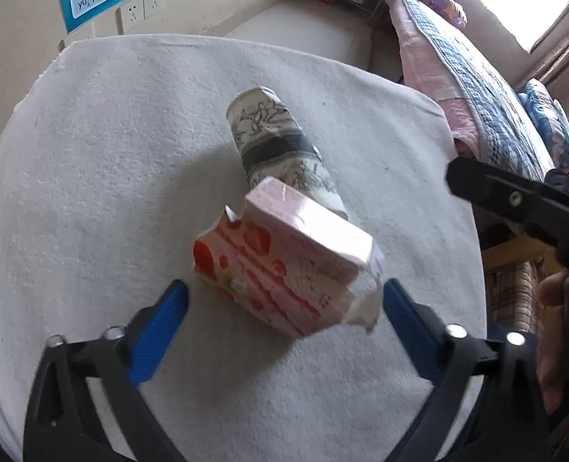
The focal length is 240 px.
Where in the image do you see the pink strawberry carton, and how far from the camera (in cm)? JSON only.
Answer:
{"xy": [283, 262], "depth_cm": 11.1}

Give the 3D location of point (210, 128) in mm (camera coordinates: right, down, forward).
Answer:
(-56, -76, 165)

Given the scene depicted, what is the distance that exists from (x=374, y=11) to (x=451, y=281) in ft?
7.169

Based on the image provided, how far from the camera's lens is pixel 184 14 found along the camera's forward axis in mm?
520

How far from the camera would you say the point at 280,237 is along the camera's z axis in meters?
0.107

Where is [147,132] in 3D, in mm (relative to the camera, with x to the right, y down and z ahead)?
(-102, -71, 149)

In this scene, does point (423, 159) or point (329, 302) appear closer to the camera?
point (329, 302)

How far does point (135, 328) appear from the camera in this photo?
0.231 feet

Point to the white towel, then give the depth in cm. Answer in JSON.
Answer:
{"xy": [108, 183], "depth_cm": 13.1}

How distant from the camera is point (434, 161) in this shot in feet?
0.764

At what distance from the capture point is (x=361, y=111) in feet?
0.719

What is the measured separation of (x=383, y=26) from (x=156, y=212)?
2.108m

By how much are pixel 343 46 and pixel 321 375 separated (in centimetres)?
153.6

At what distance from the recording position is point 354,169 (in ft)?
0.629

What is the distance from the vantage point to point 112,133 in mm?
140

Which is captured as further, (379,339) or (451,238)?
(451,238)

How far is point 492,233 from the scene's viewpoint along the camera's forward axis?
1.291ft

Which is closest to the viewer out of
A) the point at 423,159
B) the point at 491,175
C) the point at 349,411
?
the point at 491,175

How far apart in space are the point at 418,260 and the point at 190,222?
17.8 cm
